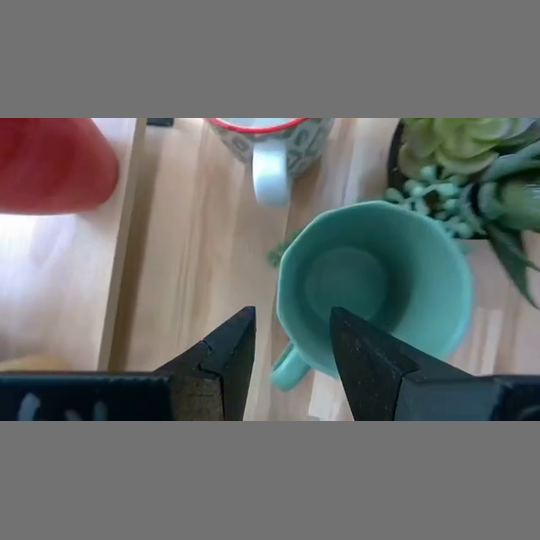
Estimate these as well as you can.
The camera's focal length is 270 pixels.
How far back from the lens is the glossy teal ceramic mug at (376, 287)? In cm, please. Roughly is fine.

21 cm.

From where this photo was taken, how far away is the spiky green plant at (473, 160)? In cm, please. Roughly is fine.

14 cm.

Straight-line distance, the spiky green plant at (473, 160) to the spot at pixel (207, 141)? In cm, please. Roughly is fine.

20 cm.

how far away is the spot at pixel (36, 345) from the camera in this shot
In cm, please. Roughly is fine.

21 cm.

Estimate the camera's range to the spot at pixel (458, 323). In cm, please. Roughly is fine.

12 cm.

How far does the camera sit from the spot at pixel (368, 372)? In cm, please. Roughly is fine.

7 cm.

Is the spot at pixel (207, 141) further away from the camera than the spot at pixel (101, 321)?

Yes.

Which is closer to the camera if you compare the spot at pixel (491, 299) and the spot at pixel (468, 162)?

The spot at pixel (468, 162).

